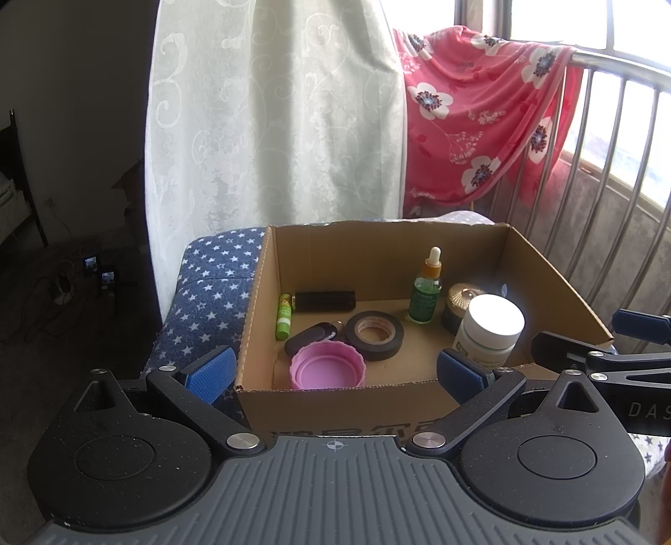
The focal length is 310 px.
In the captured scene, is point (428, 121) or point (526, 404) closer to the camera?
point (526, 404)

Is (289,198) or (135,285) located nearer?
(289,198)

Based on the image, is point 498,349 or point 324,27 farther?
point 324,27

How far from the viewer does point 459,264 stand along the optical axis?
387 millimetres

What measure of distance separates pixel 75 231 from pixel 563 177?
2639 mm

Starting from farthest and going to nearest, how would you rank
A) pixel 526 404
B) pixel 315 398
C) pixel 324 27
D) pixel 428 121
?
1. pixel 428 121
2. pixel 324 27
3. pixel 315 398
4. pixel 526 404

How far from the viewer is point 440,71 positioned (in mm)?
1259

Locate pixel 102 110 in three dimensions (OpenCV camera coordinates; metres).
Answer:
(-1.254, -0.889, 1.159)

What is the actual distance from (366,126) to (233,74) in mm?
684

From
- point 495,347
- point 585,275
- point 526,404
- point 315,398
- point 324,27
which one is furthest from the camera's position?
point 585,275

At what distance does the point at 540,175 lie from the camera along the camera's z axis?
3.599 ft

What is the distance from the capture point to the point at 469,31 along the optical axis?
1.132 m

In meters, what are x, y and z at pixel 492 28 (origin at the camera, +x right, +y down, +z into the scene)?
(0.897, -1.427, 1.215)

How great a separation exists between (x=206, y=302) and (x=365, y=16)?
1.044 m

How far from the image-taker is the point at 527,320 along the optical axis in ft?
1.065

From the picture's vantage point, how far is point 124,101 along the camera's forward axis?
1.179m

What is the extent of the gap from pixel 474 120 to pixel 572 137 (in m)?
0.448

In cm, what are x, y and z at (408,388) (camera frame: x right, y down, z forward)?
(4.3, 6.7, 17.7)

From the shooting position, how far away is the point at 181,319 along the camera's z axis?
370 millimetres

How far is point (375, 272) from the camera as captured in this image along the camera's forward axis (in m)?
0.385

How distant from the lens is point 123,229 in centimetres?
153.1

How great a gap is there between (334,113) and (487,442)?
1.104m

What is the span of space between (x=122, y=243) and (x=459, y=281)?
1.702 metres
